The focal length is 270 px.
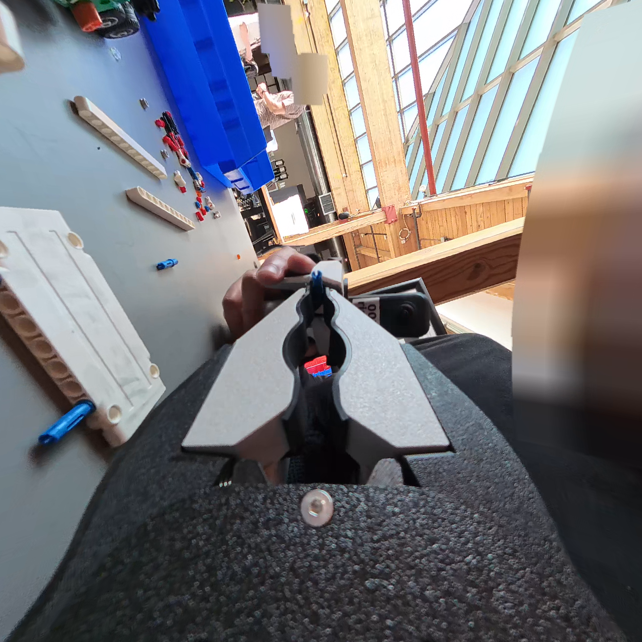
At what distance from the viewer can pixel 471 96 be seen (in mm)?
4953

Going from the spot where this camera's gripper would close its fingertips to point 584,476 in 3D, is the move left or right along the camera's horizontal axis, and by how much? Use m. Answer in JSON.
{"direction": "right", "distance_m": 0.199}

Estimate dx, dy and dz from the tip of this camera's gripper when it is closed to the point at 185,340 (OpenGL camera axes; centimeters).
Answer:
(-9.5, -2.8, -3.6)

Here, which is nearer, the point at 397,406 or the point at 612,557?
the point at 397,406

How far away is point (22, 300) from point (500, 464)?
0.139m

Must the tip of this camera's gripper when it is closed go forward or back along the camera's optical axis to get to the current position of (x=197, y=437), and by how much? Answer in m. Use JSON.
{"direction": "back", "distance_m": 0.087}

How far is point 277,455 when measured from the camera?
0.232 feet

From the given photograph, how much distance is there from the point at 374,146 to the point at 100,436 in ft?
19.485

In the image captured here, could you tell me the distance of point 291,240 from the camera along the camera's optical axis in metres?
4.569

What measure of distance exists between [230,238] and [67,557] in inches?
16.76

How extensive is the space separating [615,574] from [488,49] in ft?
22.987

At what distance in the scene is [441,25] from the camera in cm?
495.9

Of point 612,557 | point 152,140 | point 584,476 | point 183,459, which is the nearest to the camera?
point 183,459

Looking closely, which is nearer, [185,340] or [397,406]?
[397,406]

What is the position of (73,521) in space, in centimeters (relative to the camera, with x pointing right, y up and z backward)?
(-7.7, -6.3, -8.4)

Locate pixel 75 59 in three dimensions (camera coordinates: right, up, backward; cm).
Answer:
(-15.2, 16.2, -16.7)

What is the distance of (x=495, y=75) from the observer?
4.551m

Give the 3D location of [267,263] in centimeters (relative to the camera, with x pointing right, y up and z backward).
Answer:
(-3.5, 3.8, -17.8)

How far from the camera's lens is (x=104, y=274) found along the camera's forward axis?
5.19 inches

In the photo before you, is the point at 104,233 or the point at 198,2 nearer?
the point at 104,233

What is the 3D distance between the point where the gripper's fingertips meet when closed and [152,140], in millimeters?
233

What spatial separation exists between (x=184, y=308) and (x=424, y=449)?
0.631 ft

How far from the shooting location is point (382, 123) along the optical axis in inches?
189.35

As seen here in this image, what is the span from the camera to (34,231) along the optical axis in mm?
94

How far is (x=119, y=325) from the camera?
120mm

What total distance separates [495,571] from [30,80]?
23.6 cm

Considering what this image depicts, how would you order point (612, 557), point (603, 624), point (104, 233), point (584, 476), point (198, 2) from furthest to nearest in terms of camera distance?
point (198, 2) > point (584, 476) > point (612, 557) > point (104, 233) > point (603, 624)
